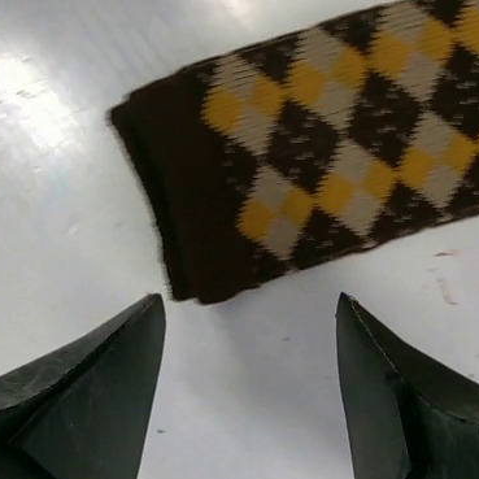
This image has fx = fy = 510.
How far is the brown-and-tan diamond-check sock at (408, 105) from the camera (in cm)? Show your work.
True size ≈ 7.7 cm
Edges: (385, 5), (437, 224)
Apparent size = √((437 − 385)² + (224 − 5)²) = 225 px
Distance from the camera = focal length × true size / apparent size = 510 × 7.7 / 225 = 17.5 cm
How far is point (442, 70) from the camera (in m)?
0.17
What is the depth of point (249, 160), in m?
0.17
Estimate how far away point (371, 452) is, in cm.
9.5
